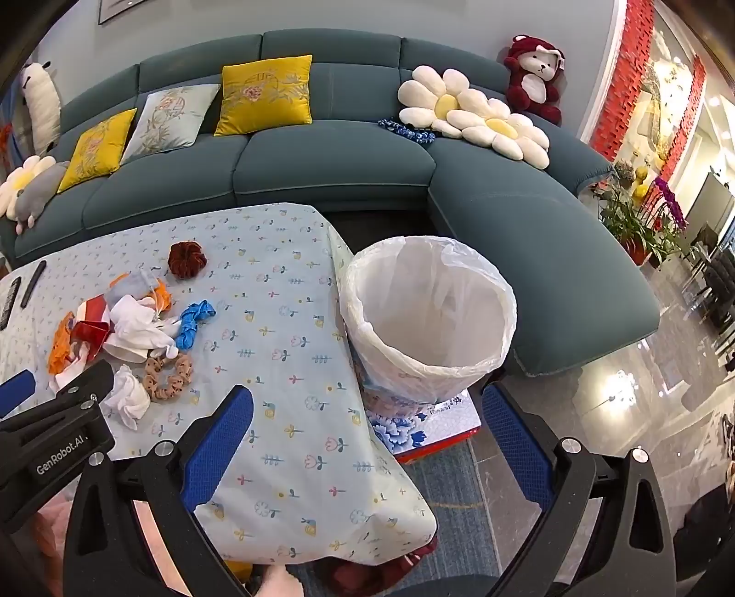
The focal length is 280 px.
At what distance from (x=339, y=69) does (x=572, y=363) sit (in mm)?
1510

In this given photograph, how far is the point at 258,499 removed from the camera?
22.8cm

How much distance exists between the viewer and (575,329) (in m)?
0.504

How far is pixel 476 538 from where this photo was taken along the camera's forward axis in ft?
1.739

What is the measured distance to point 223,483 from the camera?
23.1cm

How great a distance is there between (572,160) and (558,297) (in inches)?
40.65

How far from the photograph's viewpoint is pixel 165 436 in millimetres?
246

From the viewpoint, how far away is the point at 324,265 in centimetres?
44.0

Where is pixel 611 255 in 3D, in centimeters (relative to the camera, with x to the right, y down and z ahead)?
(78.5, -17.5, 66.3)

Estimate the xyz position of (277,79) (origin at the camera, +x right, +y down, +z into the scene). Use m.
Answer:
(-0.389, -0.980, 0.870)

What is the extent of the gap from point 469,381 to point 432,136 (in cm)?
109.2

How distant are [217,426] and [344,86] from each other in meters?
1.473

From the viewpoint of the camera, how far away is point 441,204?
860mm

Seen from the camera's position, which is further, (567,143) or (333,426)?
(567,143)

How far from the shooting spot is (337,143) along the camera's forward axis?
2.890 ft

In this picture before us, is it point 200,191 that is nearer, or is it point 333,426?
point 333,426

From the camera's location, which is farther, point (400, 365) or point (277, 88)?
point (277, 88)

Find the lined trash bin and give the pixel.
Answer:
[460,363]
